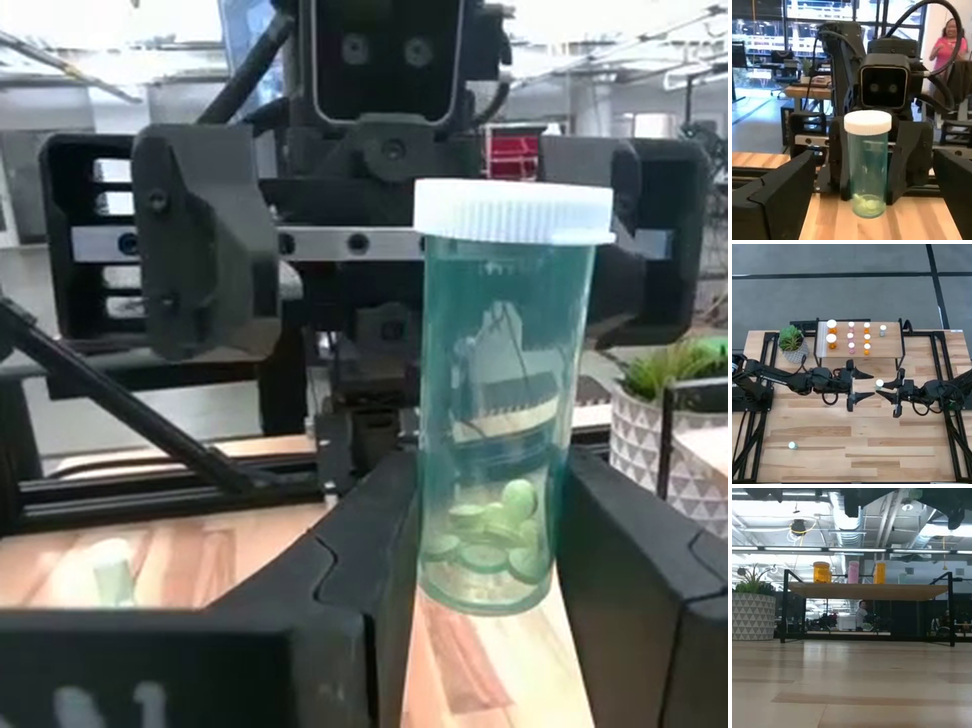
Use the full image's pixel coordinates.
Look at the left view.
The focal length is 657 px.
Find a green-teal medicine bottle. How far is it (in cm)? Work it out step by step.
Location: (500, 405)
Opposite edges: (422, 398), (575, 398)
Size in the image = 575 − 422 = 153 px
True size ≈ 2.2 cm
Distance = focal length × true size / size in the image = 657 × 2.2 / 153 = 9.4 cm
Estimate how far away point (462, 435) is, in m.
0.095
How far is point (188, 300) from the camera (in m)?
0.163
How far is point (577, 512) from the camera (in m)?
0.089
